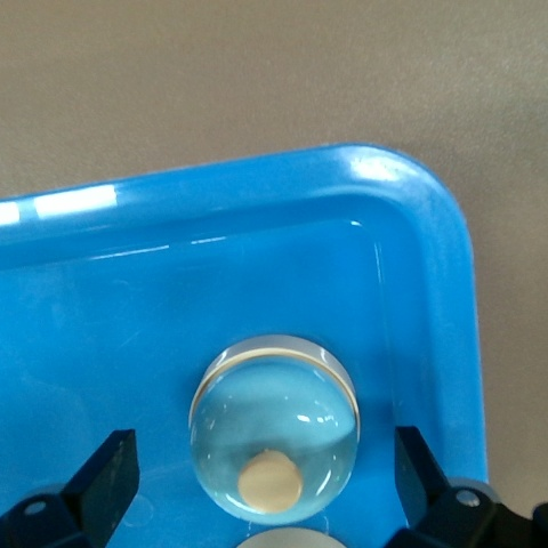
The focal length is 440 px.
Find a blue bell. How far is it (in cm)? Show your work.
Location: (275, 428)
Opposite edges: (274, 335), (274, 524)
Size in the image = 524 - 335 = 189 px
Actual size: about 6.3 cm
Distance from the camera = focal length * actual size / size in the image = 440 * 6.3 / 189 = 14.7 cm
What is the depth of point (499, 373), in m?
0.17
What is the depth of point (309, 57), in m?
0.15
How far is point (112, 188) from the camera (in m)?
0.13
